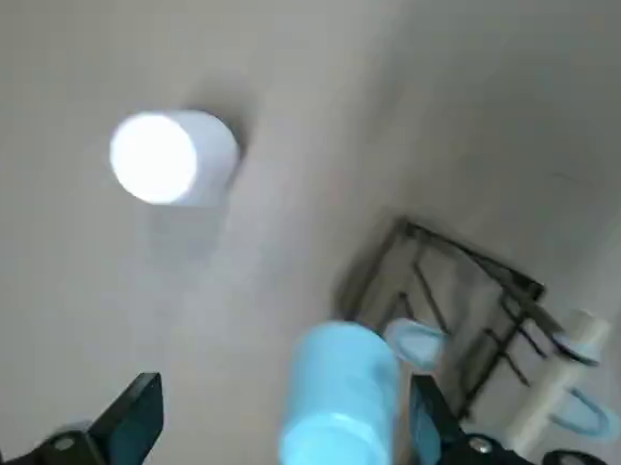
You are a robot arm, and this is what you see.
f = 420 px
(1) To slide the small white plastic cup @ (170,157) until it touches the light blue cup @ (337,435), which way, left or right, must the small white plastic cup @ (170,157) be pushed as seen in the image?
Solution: Right.
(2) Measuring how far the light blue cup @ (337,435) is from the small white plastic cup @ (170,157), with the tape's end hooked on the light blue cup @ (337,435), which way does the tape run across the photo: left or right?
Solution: Left.
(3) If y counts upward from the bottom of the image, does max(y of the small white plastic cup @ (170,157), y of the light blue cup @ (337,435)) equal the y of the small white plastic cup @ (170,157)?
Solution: Yes.
